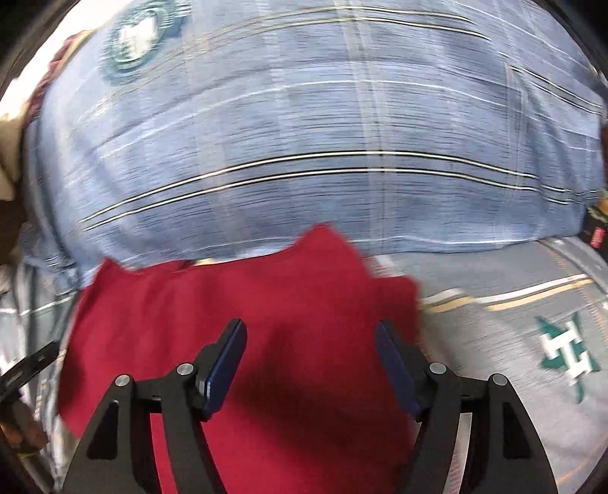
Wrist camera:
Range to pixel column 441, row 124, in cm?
The depth is 16.3 centimetres.

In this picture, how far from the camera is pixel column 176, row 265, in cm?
Around 27.0 centimetres.

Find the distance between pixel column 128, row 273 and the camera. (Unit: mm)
Close to 250 millimetres.

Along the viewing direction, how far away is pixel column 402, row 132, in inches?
It's about 6.9 inches away.

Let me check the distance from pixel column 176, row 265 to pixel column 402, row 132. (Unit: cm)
It's about 29.4 centimetres.

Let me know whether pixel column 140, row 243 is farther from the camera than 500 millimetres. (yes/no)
No.

